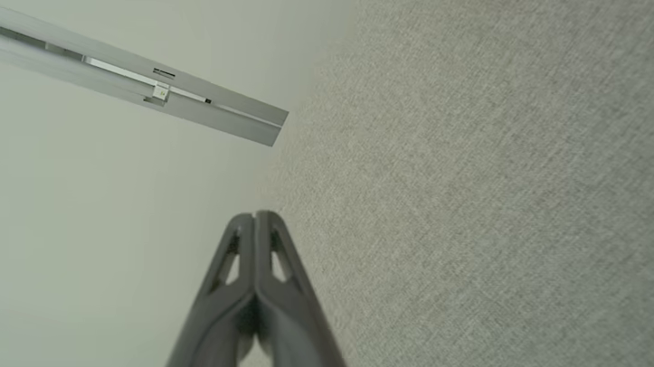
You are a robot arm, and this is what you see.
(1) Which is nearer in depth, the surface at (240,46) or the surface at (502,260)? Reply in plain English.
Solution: Looking at the surface at (240,46) and the surface at (502,260), the camera sits closer to the surface at (502,260).
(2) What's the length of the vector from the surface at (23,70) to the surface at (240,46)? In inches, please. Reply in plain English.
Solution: The estimated distance from the surface at (240,46) to the surface at (23,70) is 13.9 in.
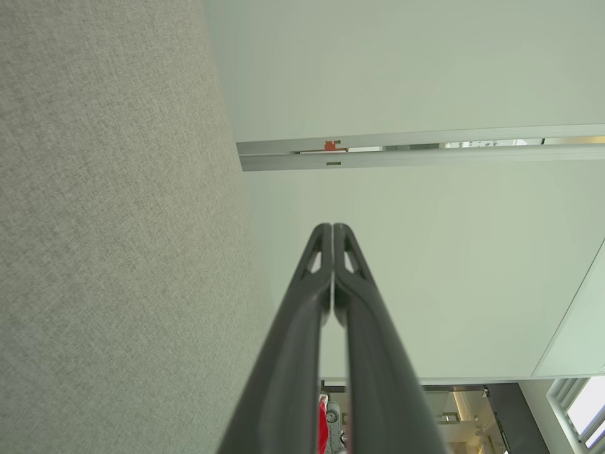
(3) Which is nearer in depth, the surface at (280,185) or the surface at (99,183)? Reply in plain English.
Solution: Looking at the surface at (280,185) and the surface at (99,183), the camera sits closer to the surface at (99,183).
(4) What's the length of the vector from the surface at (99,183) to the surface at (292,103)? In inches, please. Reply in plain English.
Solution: The estimated distance from the surface at (292,103) to the surface at (99,183) is 22.0 in.
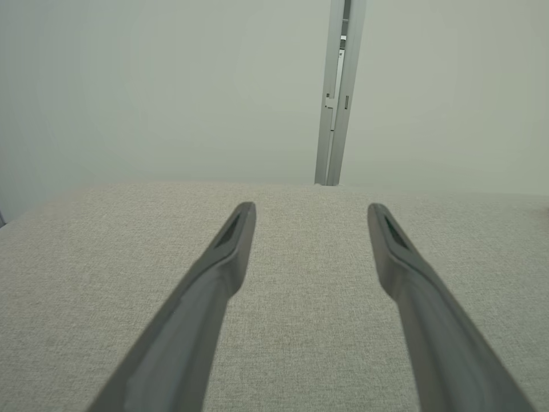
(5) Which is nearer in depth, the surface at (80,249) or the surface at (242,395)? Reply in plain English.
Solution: Looking at the surface at (80,249) and the surface at (242,395), the camera sits closer to the surface at (242,395).
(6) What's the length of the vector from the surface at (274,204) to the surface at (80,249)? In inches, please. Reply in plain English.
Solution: The estimated distance from the surface at (80,249) to the surface at (274,204) is 9.9 in.
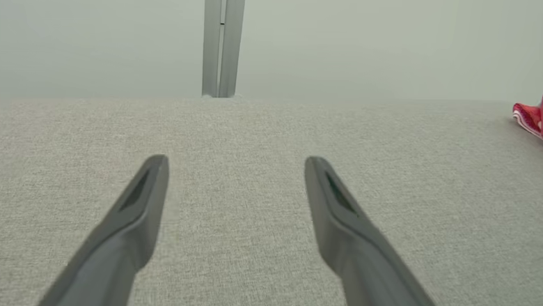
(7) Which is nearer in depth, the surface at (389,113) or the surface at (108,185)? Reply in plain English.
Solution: Looking at the surface at (389,113) and the surface at (108,185), the camera sits closer to the surface at (108,185).
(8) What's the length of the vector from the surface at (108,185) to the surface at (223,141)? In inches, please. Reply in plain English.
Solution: The estimated distance from the surface at (223,141) to the surface at (108,185) is 4.8 in.
